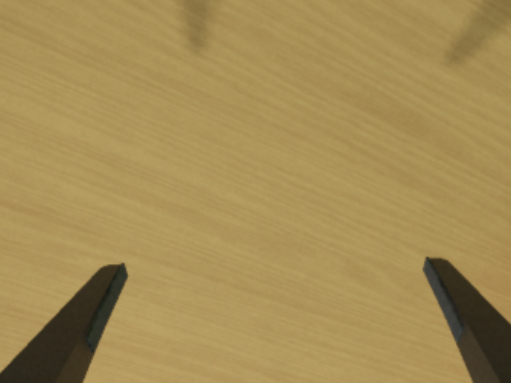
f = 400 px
What direction, left or right, puts the gripper in line with point 233,260? left
With 10 centimetres more along my pointing direction, would I still be short of point 233,260? no
